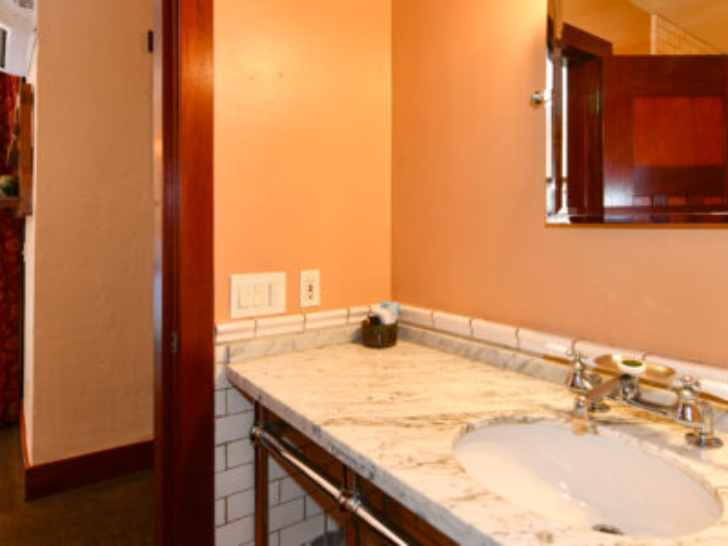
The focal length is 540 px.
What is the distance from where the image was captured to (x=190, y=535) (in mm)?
1336

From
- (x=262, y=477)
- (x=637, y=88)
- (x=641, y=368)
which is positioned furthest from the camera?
(x=262, y=477)

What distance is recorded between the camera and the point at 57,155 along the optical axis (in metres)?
2.31

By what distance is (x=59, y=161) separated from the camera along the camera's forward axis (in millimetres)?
2316

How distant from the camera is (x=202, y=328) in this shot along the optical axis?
1.34 m

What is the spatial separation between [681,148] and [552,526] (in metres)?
0.76

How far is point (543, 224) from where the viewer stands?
49.5 inches

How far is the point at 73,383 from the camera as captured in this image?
2377mm

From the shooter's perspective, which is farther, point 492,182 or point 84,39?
point 84,39

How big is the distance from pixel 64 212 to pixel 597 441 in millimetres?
2285

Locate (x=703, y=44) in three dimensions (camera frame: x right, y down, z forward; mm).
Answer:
(628, -422, 971)

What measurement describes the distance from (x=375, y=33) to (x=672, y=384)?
1295 millimetres

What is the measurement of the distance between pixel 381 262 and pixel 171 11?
2.89 ft

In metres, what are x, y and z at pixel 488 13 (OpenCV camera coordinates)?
(0.32, -0.67, 1.37)

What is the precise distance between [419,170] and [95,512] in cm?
189

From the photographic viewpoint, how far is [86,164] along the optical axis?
2.39 meters

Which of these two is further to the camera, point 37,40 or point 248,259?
point 37,40

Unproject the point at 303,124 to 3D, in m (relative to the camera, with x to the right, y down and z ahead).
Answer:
(-0.17, -0.41, 1.50)

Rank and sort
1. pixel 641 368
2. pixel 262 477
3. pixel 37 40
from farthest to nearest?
pixel 37 40 → pixel 262 477 → pixel 641 368

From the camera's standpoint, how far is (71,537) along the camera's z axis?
203 cm

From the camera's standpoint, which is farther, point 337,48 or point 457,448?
point 337,48

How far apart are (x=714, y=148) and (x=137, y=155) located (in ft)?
7.62

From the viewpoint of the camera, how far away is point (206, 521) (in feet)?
4.44
